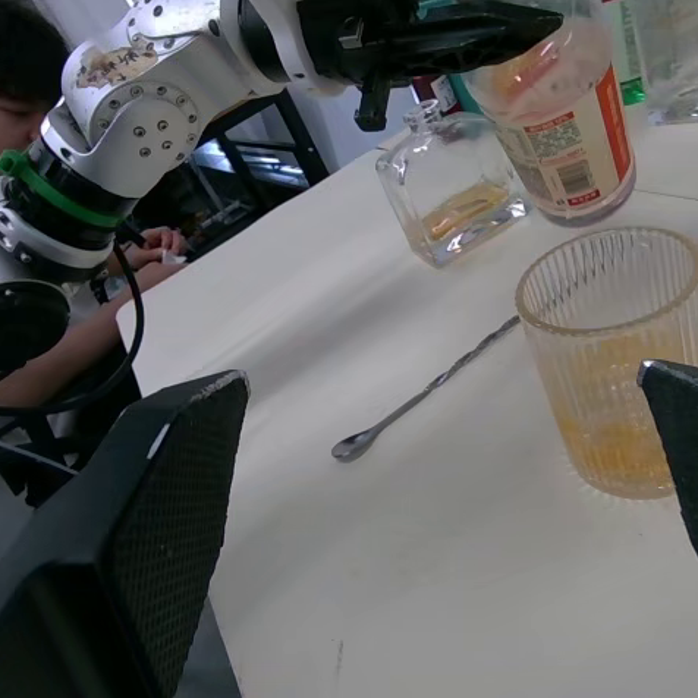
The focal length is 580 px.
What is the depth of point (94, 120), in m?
0.281
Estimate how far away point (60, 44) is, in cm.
80.7
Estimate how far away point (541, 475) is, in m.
0.264
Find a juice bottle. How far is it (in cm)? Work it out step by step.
Location: (552, 100)
Edge pixels: (503, 145), (616, 81)
Size in the image = √((616 − 503)² + (145 − 81)²) = 130 px
True size ≈ 6.1 cm
Distance = focal length × true size ÷ size in the image = 580 × 6.1 ÷ 130 = 27.2 cm
